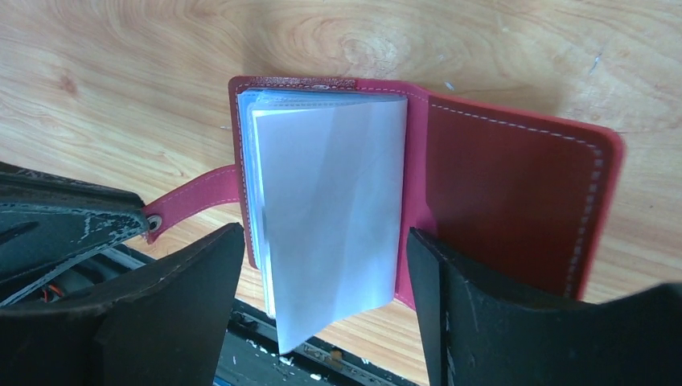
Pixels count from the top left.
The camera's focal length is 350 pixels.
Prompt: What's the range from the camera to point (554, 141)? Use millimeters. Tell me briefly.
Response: The depth of point (554, 141) is 86 mm.

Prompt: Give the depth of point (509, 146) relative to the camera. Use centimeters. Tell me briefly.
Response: In camera coordinates, point (509, 146) has a depth of 9.6 cm.

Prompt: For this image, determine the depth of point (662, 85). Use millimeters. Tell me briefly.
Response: Point (662, 85) lies at roughly 106 mm from the camera.

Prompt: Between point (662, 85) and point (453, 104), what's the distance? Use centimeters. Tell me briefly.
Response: The vector from point (662, 85) to point (453, 104) has a length of 6.4 cm.

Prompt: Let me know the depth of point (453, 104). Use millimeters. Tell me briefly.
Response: The distance from the camera to point (453, 104) is 111 mm.

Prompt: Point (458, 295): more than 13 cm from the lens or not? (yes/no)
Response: No

